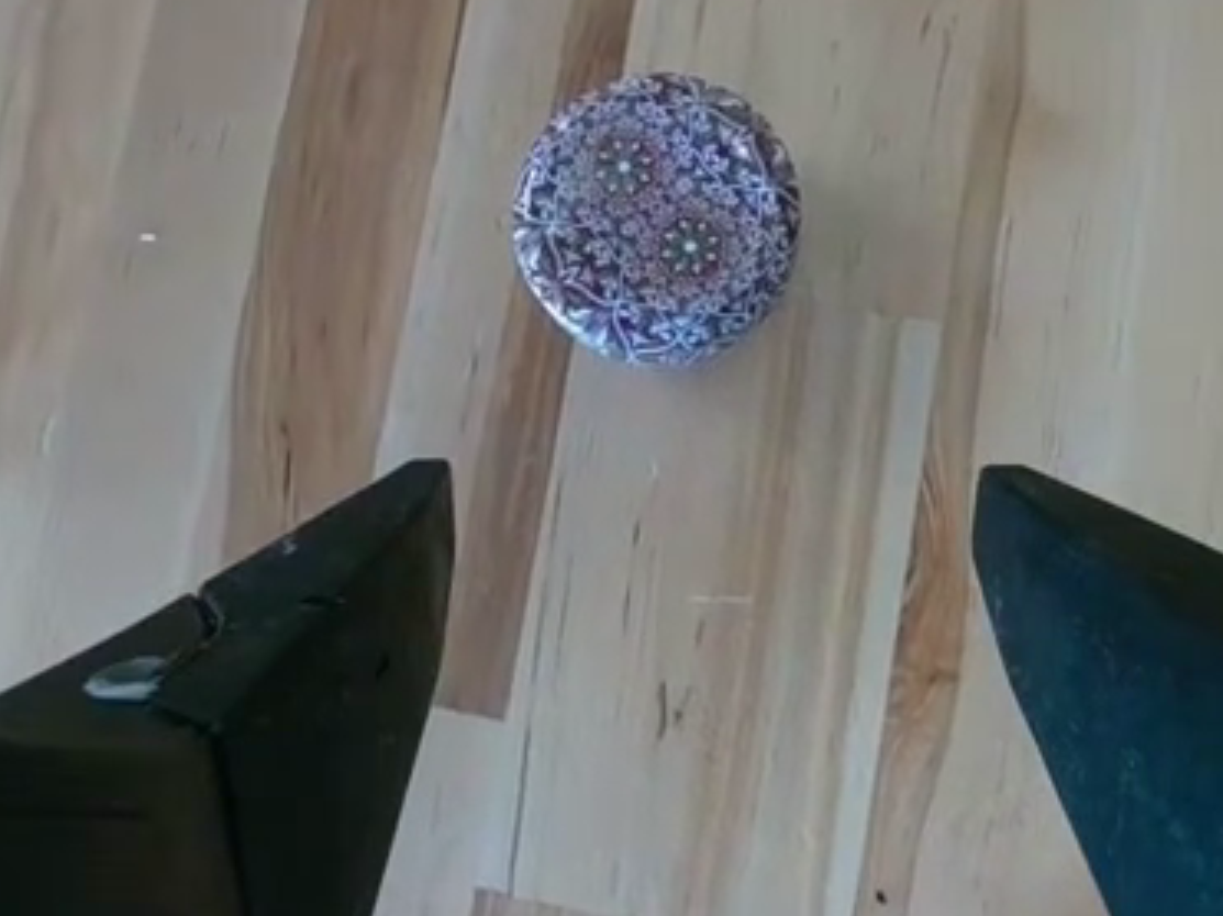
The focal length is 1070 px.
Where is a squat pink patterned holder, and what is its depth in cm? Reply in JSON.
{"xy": [660, 205], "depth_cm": 22.8}
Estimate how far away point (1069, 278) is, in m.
0.255
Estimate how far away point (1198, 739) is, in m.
0.073
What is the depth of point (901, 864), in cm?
24.3
